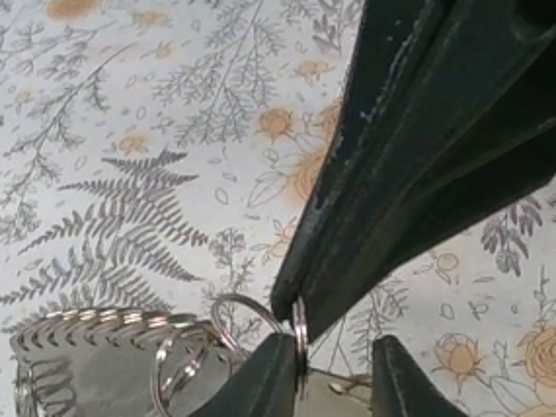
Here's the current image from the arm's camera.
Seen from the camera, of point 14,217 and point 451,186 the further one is point 14,217.
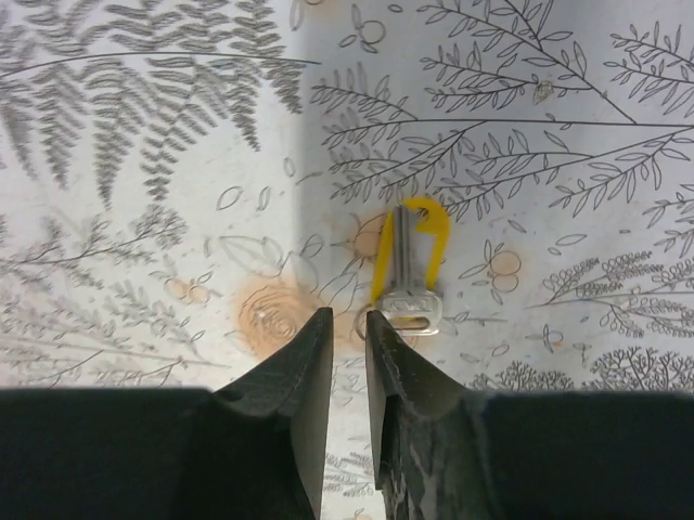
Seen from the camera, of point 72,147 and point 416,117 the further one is point 72,147.
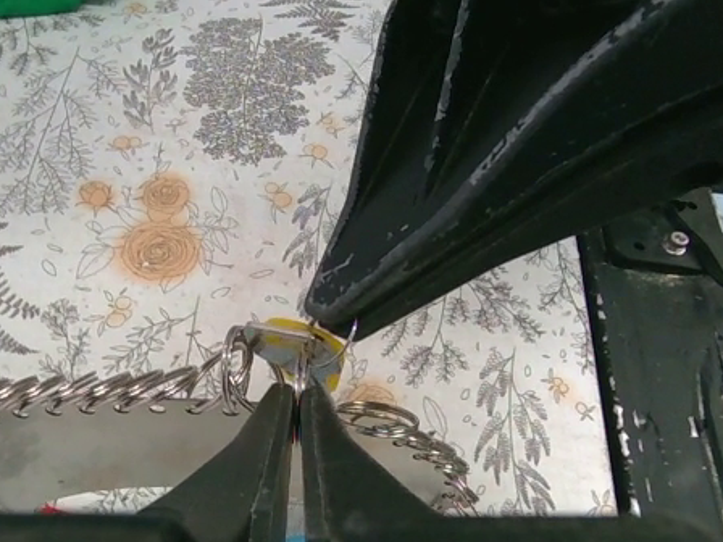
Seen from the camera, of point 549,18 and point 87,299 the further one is point 87,299.
